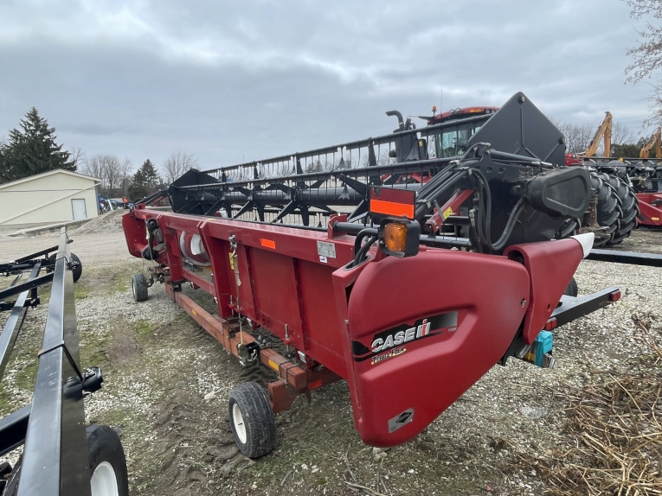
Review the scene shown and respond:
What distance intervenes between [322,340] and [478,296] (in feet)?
3.16

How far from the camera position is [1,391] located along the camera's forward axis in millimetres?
3650

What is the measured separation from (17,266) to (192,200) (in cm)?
265

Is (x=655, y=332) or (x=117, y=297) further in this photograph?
(x=117, y=297)

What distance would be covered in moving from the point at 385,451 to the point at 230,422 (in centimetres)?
101

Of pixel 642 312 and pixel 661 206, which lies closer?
pixel 642 312

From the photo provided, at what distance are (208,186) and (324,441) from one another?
4.39m

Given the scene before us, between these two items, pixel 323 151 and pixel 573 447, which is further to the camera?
pixel 323 151

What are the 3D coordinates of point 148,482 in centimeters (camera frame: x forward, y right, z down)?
(243, -105, 136)

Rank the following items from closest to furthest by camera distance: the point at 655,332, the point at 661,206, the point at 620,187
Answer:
the point at 655,332 < the point at 620,187 < the point at 661,206

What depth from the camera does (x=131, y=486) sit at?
2415 mm

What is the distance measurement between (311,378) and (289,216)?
3008 mm

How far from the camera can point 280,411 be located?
9.48 feet

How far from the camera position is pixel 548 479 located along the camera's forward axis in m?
2.17

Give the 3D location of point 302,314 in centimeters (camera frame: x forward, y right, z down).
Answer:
(261, -18, 42)

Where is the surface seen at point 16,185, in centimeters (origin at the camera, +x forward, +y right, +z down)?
(2748, -2064, -412)

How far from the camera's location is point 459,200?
2.01 meters

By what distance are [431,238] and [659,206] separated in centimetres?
1110

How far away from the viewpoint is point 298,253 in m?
2.35

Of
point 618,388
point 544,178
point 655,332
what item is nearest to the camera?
point 544,178

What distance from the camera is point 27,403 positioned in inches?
135

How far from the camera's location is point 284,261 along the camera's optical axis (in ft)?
8.86

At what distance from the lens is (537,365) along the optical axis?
7.78ft
